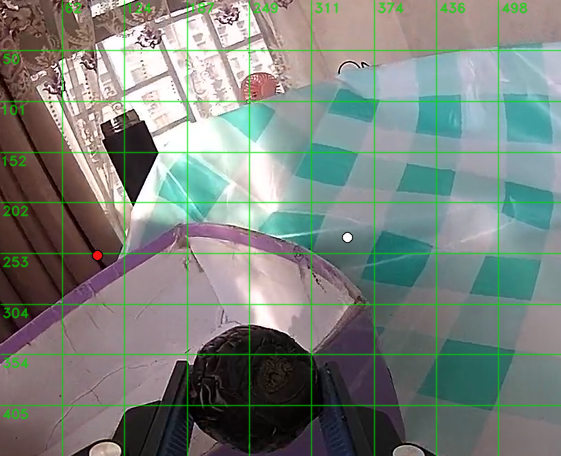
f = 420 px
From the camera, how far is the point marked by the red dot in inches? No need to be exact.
34 inches
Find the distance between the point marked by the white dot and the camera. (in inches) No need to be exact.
16 inches
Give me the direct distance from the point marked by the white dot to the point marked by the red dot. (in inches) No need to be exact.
25 inches
